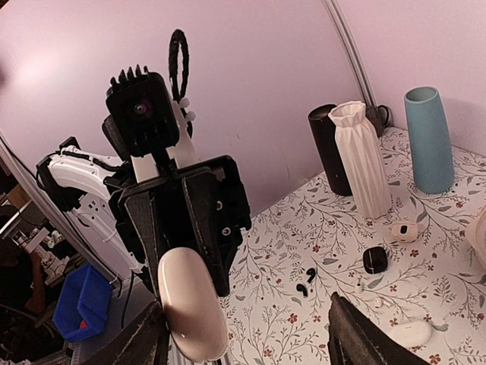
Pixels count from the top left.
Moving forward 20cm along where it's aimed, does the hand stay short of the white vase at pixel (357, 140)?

Yes.

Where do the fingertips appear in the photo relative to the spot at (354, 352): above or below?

Above.

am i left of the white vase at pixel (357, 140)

Yes.

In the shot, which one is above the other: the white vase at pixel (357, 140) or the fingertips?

The white vase at pixel (357, 140).

